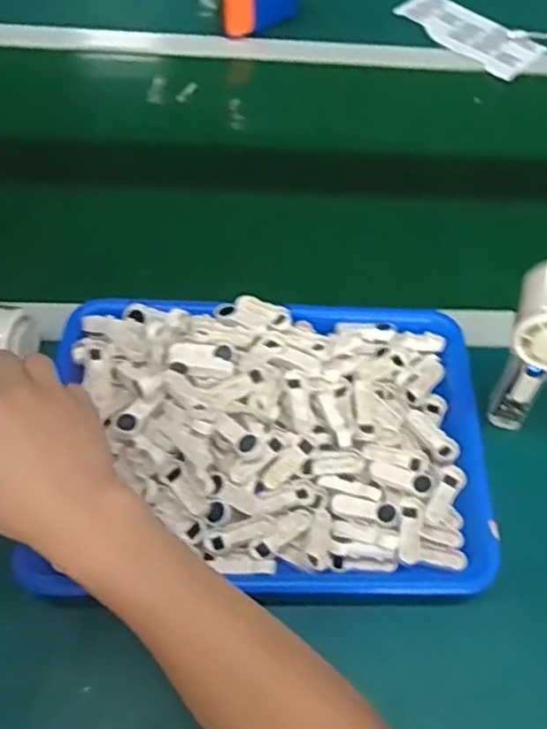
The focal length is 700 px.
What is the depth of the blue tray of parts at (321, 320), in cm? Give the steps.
Endpoints: (11, 551), (499, 548)
True span: about 37.8 cm
Span in pixels = sqrt((499 - 11)^2 + (551 - 548)^2) = 488 px
Distance from the camera = focal length * true span / span in pixels = 700 * 37.8 / 488 = 54.2 cm
